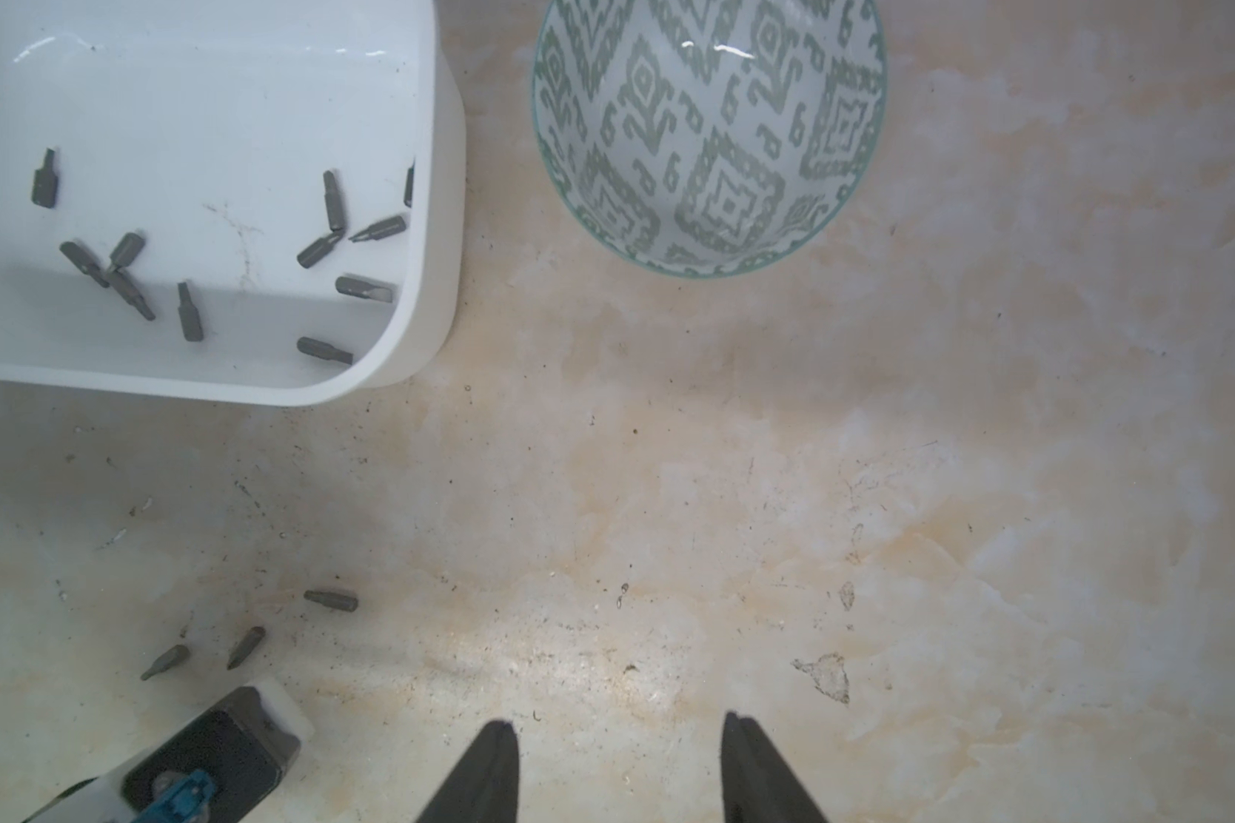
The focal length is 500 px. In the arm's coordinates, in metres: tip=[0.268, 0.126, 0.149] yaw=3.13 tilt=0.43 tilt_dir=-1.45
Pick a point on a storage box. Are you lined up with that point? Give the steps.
Storage box: pixel (437, 204)
Spot straight below the gripper: (653, 542)
Gap right in the picture ≈ -0.078 m
Gap up in the picture ≈ 0.125 m
Picture right, in the arm's axes = (cos(yaw), sin(yaw)) = (cos(3.13), sin(3.13)) = (-1.000, 0.012)
Picture up, in the arm's axes = (-sin(yaw), cos(yaw)) = (-0.012, -1.000)
Move = gap right * picture right + gap up * picture up = -0.078 * (-1.000, 0.012) + 0.125 * (-0.012, -1.000) = (0.076, -0.126) m
Target = tip + move = (0.268, 0.126) + (0.076, -0.126) = (0.344, 0.000) m
Length of the move = sqrt(0.076^2 + (-0.126)^2) = 0.147 m
Lined up (within 0.02 m)? 0.147 >= 0.02, so no
